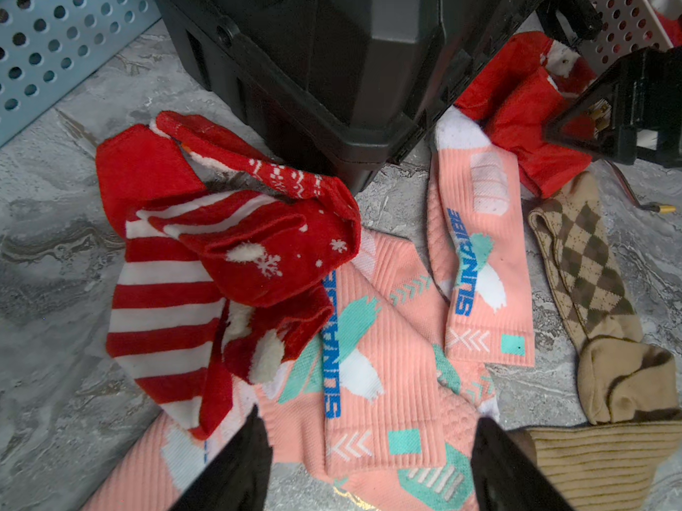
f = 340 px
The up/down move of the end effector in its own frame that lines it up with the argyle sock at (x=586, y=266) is 2.9 inches down.
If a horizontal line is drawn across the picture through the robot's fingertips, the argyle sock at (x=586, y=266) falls above it.
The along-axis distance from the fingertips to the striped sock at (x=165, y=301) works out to 4.9 inches.
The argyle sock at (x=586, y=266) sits 12.8 inches from the camera.
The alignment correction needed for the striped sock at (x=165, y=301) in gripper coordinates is 5.5 inches to the left and 1.7 inches down.
